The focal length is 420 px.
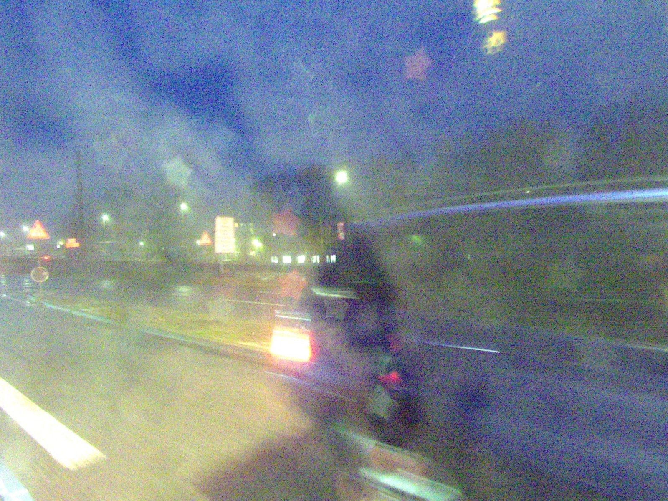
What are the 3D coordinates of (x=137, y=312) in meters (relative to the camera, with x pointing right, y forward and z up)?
(-5.27, 10.95, -1.61)

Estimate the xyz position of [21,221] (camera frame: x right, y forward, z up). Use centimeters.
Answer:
(-1275, 1642, 115)

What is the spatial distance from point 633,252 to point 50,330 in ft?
33.4

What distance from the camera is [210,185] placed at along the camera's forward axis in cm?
2270

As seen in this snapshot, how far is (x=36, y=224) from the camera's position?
662 inches

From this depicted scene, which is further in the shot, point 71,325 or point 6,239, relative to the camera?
point 6,239

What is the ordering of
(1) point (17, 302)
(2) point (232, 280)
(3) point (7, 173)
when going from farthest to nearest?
(2) point (232, 280) > (3) point (7, 173) > (1) point (17, 302)

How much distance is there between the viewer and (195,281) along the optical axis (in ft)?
73.8

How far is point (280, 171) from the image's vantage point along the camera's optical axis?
2685 inches

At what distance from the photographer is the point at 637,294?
1449 millimetres

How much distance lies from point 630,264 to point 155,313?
424 inches

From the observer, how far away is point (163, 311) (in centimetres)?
1081

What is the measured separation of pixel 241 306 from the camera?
12901 millimetres

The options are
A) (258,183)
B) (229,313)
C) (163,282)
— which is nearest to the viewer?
(229,313)

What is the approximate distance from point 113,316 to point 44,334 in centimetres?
181

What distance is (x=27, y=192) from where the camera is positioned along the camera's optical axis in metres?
16.5

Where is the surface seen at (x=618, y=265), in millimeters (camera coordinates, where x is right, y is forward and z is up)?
(1097, 1668, -55)

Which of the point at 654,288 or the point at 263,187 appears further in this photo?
the point at 263,187

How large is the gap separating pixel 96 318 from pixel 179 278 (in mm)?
14615

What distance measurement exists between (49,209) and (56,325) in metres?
10.2

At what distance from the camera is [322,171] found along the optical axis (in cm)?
5713

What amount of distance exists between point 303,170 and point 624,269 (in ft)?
202

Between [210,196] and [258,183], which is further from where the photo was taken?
[258,183]
